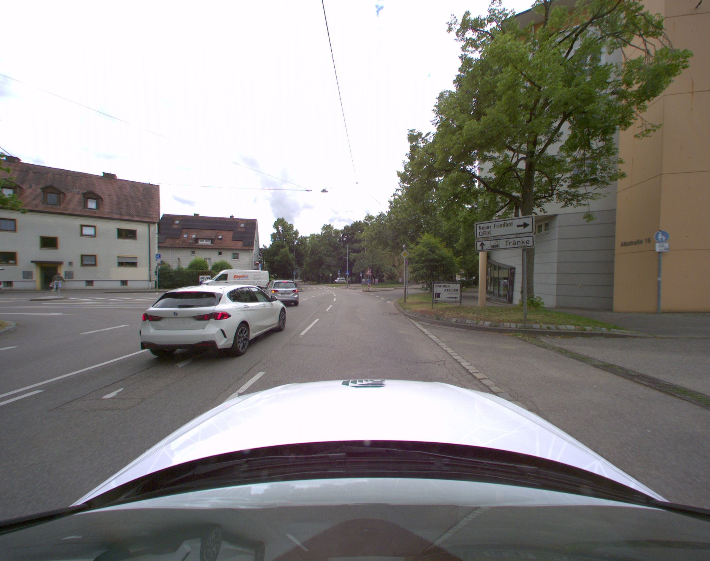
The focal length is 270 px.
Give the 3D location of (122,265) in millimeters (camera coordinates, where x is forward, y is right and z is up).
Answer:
(26652, -23850, 1346)

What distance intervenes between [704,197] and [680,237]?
4.83ft

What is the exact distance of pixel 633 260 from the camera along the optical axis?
10.7 metres

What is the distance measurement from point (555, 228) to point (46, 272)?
39839 millimetres

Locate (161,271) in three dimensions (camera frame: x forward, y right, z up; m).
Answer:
(28.33, -21.16, 0.77)

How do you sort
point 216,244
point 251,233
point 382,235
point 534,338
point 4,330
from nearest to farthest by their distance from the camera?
point 534,338 < point 4,330 < point 382,235 < point 216,244 < point 251,233

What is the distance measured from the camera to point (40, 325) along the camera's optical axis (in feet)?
30.5

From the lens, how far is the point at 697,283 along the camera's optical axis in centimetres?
932

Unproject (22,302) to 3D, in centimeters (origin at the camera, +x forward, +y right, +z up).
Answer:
(1575, -2001, -135)

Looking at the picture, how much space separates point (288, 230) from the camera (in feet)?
168

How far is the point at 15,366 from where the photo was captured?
4929 millimetres

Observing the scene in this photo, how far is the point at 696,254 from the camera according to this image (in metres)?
9.32

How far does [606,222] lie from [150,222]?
37.0m

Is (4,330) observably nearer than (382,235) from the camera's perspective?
Yes

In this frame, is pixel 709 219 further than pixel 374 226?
No

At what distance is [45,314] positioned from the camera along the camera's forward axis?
11.7m

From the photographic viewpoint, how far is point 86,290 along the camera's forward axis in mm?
24064

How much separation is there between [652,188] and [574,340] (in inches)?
335

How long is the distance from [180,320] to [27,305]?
711 inches

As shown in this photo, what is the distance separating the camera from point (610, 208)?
12988mm

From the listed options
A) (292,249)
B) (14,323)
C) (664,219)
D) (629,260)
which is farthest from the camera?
(292,249)

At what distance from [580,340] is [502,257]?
16.1m

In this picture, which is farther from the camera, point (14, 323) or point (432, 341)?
point (14, 323)
